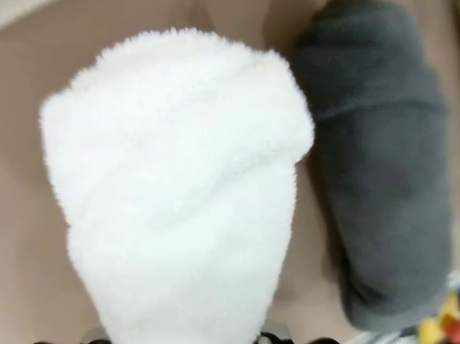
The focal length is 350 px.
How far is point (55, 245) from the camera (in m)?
0.197
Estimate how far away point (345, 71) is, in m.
0.133
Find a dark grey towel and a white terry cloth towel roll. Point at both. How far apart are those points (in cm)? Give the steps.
Dark grey towel: pixel (367, 79), depth: about 12.8 cm
White terry cloth towel roll: pixel (176, 140), depth: about 7.4 cm
Gap across the image: about 8.8 cm
Depth gap = 12.8 - 7.4 = 5.4 cm
Distance = sqrt(gap across the image^2 + depth gap^2) = sqrt(8.8^2 + 5.4^2) = 10.3 cm
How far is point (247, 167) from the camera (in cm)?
7.9
